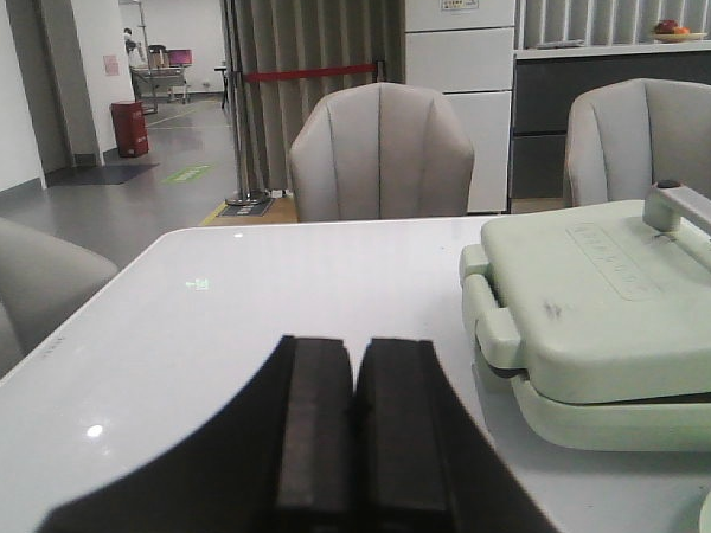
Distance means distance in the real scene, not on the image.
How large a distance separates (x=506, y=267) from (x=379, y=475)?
40.9 cm

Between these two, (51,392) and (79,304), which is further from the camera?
(79,304)

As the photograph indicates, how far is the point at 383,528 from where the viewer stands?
0.072m

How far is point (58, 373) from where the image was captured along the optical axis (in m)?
0.539

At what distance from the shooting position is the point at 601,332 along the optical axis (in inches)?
14.12

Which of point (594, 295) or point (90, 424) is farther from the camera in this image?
point (90, 424)

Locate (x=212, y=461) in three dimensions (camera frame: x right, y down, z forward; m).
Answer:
(-0.018, 0.025, 0.075)

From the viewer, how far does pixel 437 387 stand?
0.098m

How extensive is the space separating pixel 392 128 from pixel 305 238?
81.9 centimetres

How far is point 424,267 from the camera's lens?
73.8 cm

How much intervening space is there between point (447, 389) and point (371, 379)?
1.3 cm

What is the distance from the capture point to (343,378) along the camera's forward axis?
10.1 centimetres

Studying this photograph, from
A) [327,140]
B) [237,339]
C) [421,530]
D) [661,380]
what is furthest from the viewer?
[327,140]

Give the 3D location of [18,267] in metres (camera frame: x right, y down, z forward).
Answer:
(-0.399, 0.000, 0.695)

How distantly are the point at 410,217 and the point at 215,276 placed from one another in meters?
0.948

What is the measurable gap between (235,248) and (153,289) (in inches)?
6.37

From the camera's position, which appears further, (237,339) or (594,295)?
(237,339)

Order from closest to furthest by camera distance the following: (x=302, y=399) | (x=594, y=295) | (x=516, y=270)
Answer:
(x=302, y=399)
(x=594, y=295)
(x=516, y=270)

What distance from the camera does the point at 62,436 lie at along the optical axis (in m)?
0.451

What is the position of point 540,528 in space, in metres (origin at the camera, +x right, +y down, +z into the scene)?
(0.022, 0.031, 0.070)

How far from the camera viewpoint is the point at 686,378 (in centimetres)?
33.7

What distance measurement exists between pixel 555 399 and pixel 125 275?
59.8 cm

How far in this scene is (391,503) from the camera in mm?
72
